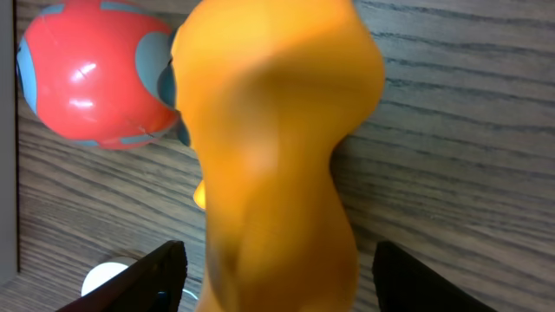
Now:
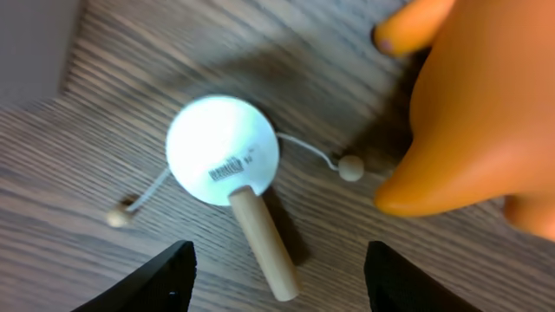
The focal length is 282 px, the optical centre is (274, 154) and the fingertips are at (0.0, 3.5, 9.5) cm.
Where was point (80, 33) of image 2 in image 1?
[19, 231]
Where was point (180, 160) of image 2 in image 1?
out of view
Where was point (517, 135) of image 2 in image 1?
out of view
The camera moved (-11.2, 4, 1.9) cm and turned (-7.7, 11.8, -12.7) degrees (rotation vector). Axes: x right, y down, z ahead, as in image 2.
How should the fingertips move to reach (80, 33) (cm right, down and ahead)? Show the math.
Same point in image 1: (19, 231)
Lens distortion: small
Corrected for the turn = (19, 231) rotated by (7.7, -11.8, 12.7) degrees = (-117, 128)
Disparity in x = -117 - 80 = -197 px
Pixels from centre = -117 - 274 = -391 px
Depth = (focal length × move right - pixels from centre × move ahead) / disparity = (282 × (-11.2) - (-391) × 1.9) / (-197) = (-3158.4 - (-742.9)) / (-197) = -2415.5 / (-197) = 12.3 cm
Right of the camera ≈ -8.6 cm
Down from the camera ≈ -5.4 cm
Offset = (right, down, depth) - fingertips = (-8.6, -5.4, 12.3) - (0.0, 3.5, 9.5) = (-8.6, -8.9, 2.8) cm
Would the fingertips close on that exact spot? no
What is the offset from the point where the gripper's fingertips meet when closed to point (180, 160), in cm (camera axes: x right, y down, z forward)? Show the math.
Same point in image 1: out of view, so can't triangulate
Depth by eye ≈ 12.9 cm
Right of the camera = (x - centre x) × depth / focal length = (180 - 274) × 12.9 / 282 = -4.3 cm
Down from the camera = (y - centre y) × depth / focal length = (160 - 154) × 12.9 / 282 = 0.3 cm
Offset = (right, down, depth) - fingertips = (-4.3, 0.3, 12.9) - (0.0, 3.5, 9.5) = (-4.3, -3.2, 3.4) cm
Would the fingertips close on that exact spot? no
